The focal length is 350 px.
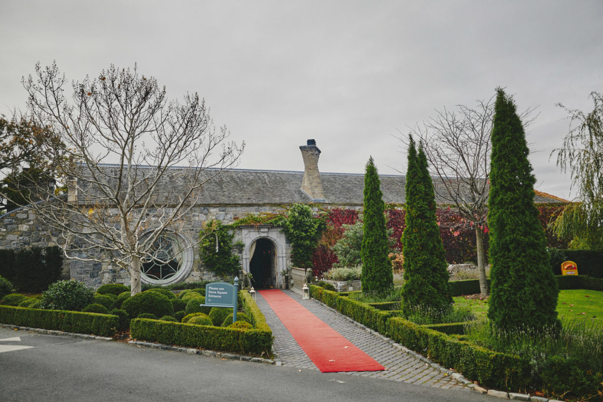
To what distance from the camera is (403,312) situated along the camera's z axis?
8758 mm

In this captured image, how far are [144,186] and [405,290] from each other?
1303cm

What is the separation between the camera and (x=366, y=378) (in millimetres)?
5891

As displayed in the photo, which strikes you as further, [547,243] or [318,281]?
[547,243]

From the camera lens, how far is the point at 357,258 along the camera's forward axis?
16219 mm

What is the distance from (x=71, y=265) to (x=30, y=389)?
11.5 meters

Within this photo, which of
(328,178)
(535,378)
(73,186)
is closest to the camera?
(535,378)

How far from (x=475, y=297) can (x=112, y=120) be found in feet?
43.8

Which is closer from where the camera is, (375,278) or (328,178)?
(375,278)

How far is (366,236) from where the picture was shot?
12250 mm

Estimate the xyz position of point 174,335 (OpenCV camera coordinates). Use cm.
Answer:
(-292, 310, 800)

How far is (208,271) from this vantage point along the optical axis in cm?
1688

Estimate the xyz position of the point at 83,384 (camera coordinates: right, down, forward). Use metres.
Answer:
(-3.43, 2.90, 5.49)

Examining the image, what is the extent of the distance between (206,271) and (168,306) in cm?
706

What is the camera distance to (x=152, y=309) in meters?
9.62

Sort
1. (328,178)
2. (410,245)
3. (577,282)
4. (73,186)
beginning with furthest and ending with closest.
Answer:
(328,178) → (577,282) → (73,186) → (410,245)

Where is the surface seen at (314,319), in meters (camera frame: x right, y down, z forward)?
(0.40, 3.58, 10.53)

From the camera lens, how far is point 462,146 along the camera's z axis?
1327 centimetres

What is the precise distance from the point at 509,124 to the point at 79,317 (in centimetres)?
1119

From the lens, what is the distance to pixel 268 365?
661 cm

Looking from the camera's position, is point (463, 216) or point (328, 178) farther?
point (328, 178)

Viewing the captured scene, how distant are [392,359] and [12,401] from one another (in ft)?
20.3

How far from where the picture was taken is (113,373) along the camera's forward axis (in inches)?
238
